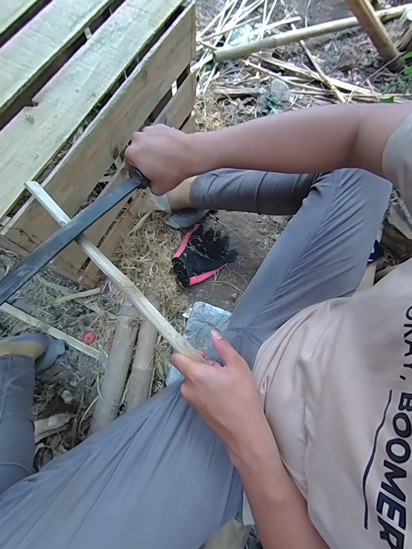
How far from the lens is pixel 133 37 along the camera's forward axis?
1.467 feet

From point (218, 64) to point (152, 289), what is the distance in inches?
34.71

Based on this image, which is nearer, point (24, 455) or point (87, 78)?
point (24, 455)

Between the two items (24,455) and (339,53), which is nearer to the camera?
(24,455)

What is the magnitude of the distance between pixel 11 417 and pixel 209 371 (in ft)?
1.101

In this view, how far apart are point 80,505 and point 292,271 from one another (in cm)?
39.8

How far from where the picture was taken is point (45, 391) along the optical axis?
591 mm

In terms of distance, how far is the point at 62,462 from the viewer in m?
0.272

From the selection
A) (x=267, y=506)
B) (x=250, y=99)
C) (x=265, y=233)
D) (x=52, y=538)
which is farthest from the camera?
(x=250, y=99)

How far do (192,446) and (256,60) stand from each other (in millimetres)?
1219

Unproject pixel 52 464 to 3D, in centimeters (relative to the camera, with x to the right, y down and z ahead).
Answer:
(-17.3, 21.5, 27.3)

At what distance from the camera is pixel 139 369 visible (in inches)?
22.32

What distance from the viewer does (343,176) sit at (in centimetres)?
43.9

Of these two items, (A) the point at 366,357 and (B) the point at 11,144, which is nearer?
(A) the point at 366,357

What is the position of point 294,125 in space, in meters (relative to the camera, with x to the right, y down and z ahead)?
(0.114, -0.192, 0.312)

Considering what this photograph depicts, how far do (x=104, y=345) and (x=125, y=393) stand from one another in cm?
12.7

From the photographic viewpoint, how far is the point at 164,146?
0.350 metres

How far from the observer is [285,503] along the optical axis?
24.4 cm

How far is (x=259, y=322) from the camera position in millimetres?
383

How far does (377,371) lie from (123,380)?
513 mm

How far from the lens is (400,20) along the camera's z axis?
94.6cm

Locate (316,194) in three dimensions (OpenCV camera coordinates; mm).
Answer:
(209, -150, 457)

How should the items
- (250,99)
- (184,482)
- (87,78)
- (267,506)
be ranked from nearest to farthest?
(267,506)
(184,482)
(87,78)
(250,99)
